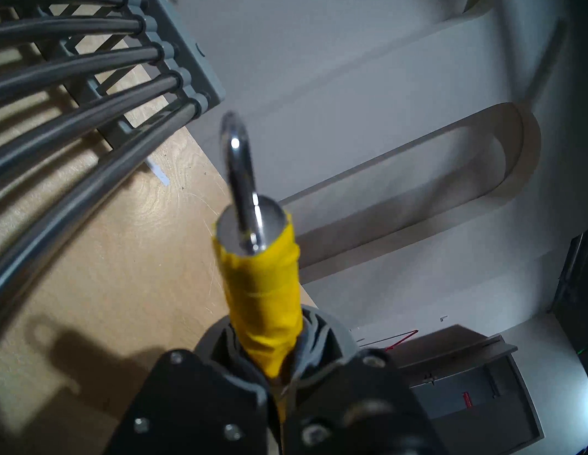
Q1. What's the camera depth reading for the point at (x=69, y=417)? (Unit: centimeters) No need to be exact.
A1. 9 centimetres

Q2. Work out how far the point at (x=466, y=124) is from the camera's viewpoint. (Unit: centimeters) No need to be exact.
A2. 162 centimetres

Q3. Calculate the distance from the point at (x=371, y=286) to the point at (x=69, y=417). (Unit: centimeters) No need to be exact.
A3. 227 centimetres

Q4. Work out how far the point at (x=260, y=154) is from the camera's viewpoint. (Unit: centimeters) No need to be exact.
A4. 147 centimetres

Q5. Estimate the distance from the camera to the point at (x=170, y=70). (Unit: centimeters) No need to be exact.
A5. 14 centimetres

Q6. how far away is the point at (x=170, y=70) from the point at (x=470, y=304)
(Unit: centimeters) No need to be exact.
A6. 362 centimetres

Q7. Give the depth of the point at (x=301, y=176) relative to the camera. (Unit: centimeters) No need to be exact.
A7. 157 centimetres

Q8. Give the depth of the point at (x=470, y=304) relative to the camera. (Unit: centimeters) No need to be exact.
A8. 291 centimetres

